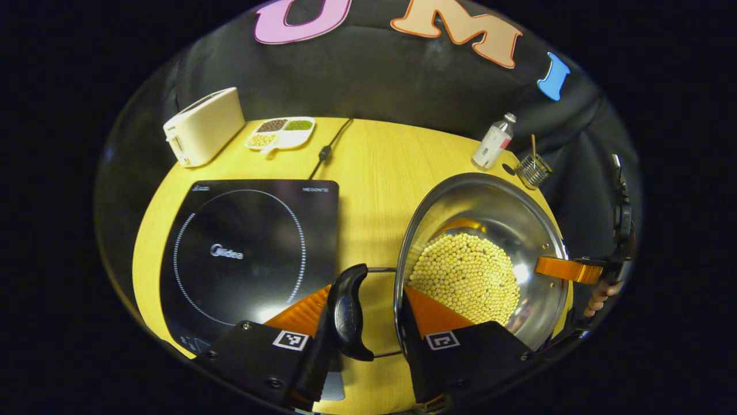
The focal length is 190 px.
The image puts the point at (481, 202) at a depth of 7.5 inches.
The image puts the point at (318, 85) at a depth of 14.1 inches.
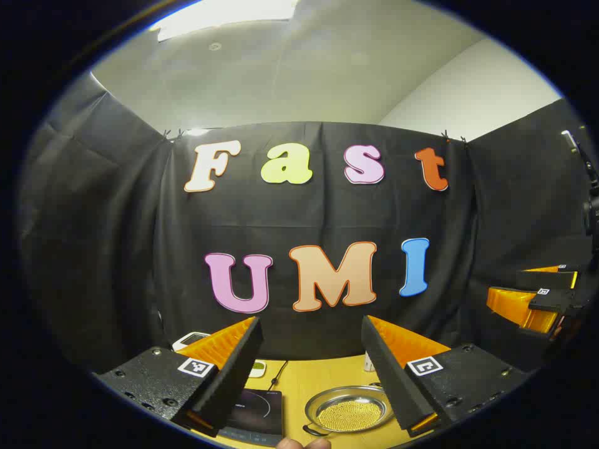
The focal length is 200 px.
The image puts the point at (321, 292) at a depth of 28.8 inches.
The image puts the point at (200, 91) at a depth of 62.9 inches.
